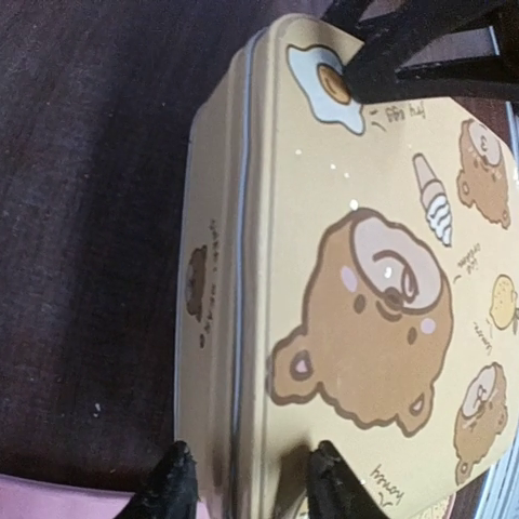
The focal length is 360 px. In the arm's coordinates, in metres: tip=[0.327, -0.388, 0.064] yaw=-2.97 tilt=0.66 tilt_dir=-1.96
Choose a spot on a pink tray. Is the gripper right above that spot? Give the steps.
Pink tray: at (17, 497)
Going straight down, the gripper lands at: (251, 459)
Gap right in the picture ≈ -0.078 m
Gap up in the picture ≈ -0.036 m
Picture right, in the arm's axes = (cos(yaw), sin(yaw)) = (cos(-2.97), sin(-2.97)) = (-0.985, -0.171)
Picture up, in the arm's axes = (-sin(yaw), cos(yaw)) = (0.171, -0.985)
Move = gap right × picture right + gap up × picture up = -0.078 × (-0.985, -0.171) + (-0.036) × (0.171, -0.985) = (0.071, 0.049) m
Target = tip + move = (0.327, -0.388) + (0.071, 0.049) = (0.398, -0.339) m
Distance to move = √(0.071² + 0.049²) = 0.086 m
Lined up (within 0.02 m)? 0.086 ≥ 0.02, so no
